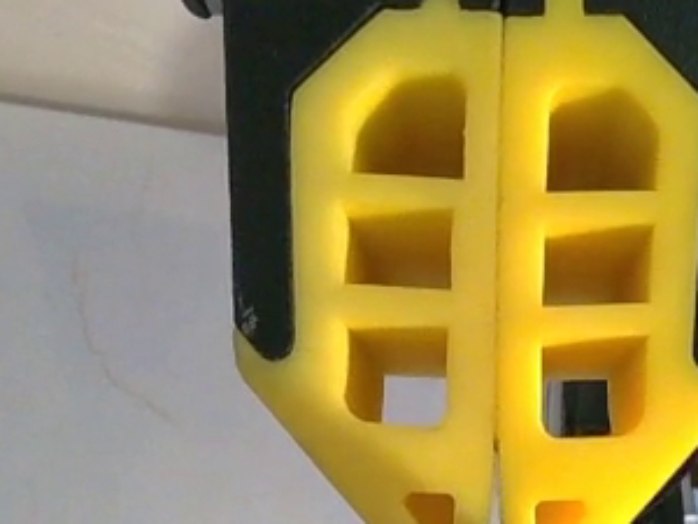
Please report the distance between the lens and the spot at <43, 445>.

Close to 53.5 cm.

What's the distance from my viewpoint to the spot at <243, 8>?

Roughly 9.0 cm.

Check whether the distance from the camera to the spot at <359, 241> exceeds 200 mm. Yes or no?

no

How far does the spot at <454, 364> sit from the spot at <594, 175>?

About 2.7 cm apart.

